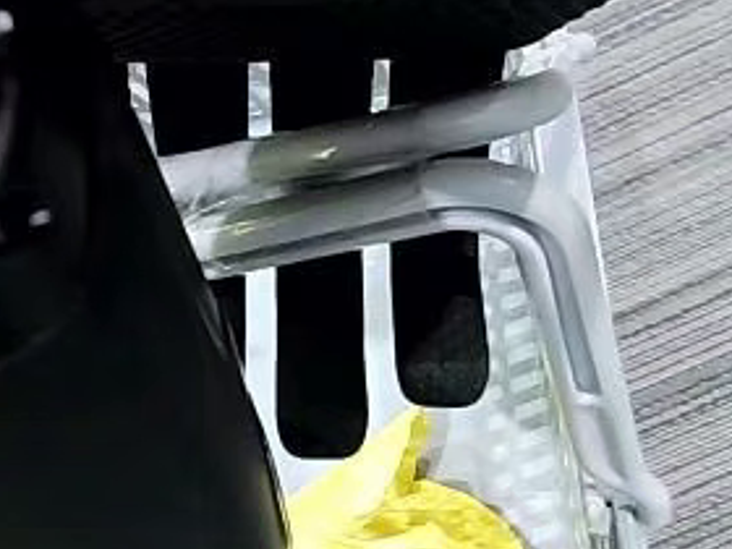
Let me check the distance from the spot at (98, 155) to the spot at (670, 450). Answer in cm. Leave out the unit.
61.7

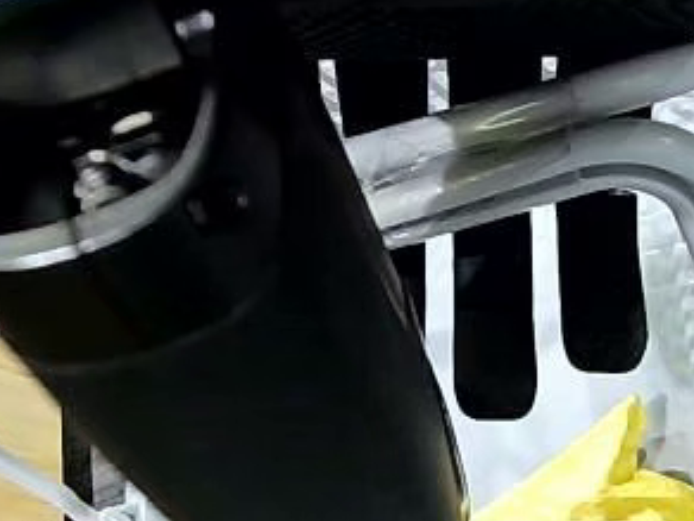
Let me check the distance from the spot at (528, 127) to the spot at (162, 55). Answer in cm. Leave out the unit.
4.7

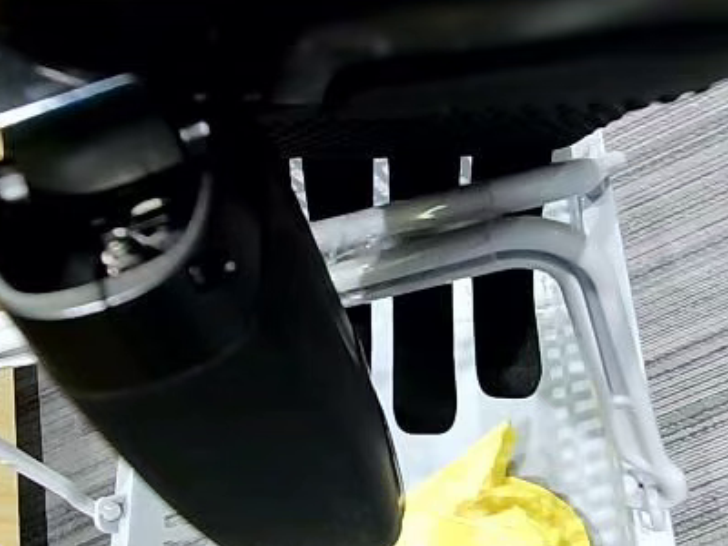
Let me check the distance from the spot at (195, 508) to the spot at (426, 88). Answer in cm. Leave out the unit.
5.8

